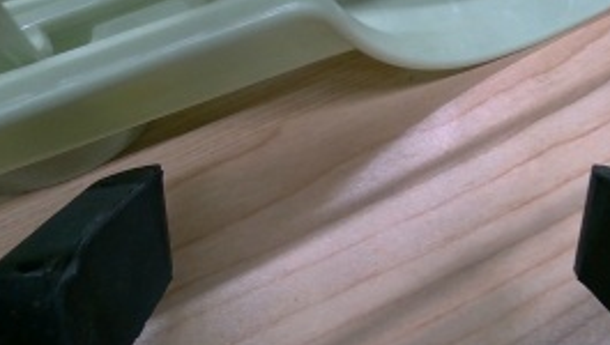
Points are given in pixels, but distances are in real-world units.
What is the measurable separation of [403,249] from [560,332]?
0.125 ft

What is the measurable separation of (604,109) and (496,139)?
0.114 ft

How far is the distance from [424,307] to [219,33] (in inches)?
2.85

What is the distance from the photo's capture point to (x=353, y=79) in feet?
0.444

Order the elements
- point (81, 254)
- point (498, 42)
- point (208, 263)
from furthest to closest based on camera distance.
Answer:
point (498, 42), point (208, 263), point (81, 254)

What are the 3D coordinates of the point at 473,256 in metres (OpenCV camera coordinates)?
(0.039, 0.020, 0.115)

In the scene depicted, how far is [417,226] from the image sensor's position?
4.64 inches

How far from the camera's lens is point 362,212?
0.119m

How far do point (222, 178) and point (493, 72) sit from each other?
0.266ft

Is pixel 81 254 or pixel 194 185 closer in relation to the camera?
pixel 81 254

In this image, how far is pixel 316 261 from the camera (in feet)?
0.371

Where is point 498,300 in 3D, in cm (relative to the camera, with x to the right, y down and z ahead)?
(4.3, 2.9, 11.1)

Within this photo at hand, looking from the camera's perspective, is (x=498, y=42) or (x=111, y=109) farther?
(x=498, y=42)

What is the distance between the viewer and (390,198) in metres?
0.120

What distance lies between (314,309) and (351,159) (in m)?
0.038

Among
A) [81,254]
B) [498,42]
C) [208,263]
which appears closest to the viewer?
[81,254]

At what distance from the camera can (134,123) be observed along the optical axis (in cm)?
9.6

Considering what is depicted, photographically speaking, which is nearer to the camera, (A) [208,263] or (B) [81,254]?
(B) [81,254]

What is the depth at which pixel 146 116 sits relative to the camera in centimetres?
9.5

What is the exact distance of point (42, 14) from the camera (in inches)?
3.79

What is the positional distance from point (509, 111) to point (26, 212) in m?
0.123

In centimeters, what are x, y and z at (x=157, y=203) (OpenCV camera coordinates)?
(-2.6, 0.5, 9.0)

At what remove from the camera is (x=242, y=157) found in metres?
0.124
